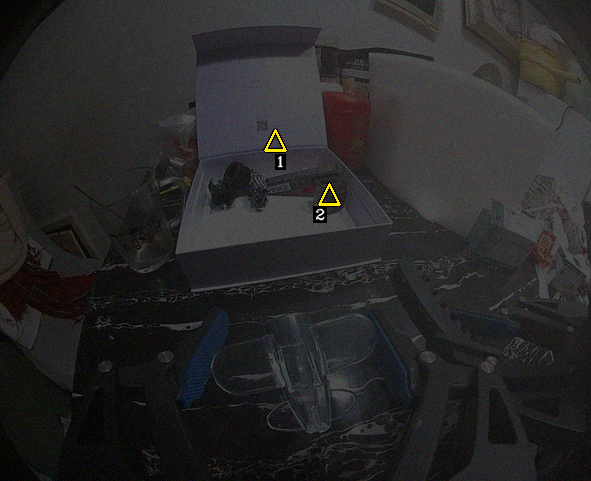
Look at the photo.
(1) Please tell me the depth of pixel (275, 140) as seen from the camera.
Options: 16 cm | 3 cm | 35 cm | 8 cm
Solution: 35 cm
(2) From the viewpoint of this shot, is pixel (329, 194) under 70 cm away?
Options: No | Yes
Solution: Yes
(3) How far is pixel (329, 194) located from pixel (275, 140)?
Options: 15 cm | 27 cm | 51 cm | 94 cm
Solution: 15 cm
